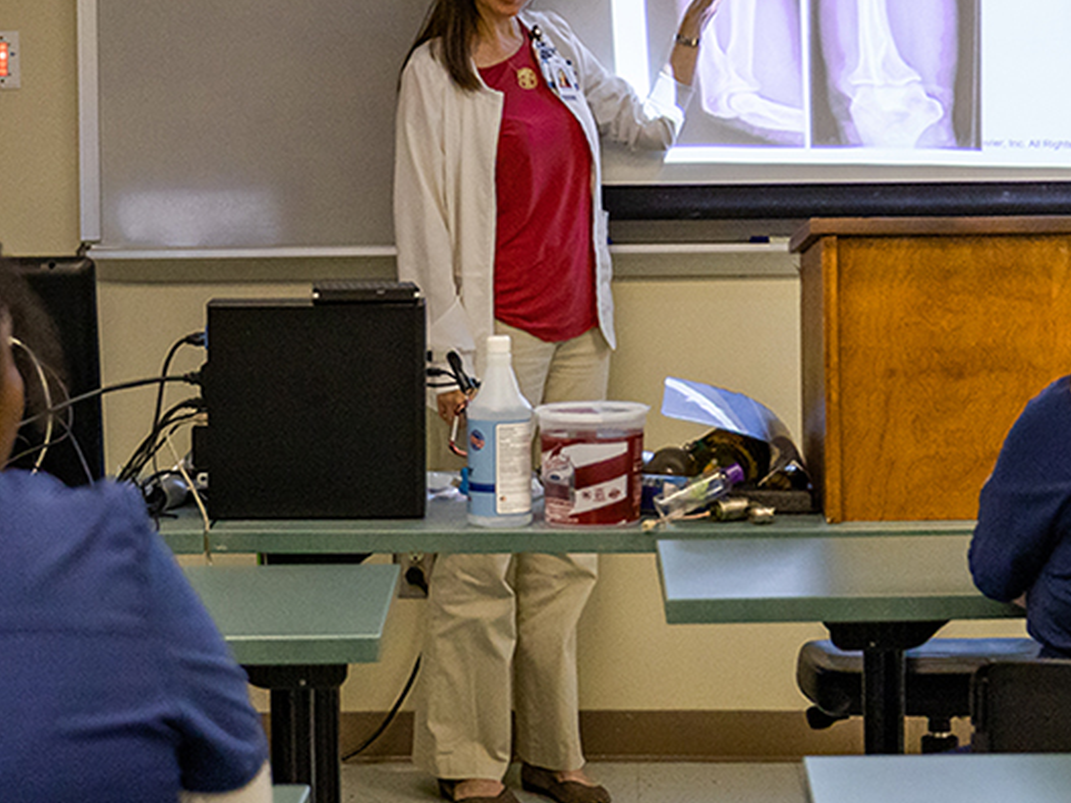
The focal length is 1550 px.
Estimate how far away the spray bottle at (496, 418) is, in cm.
203.9
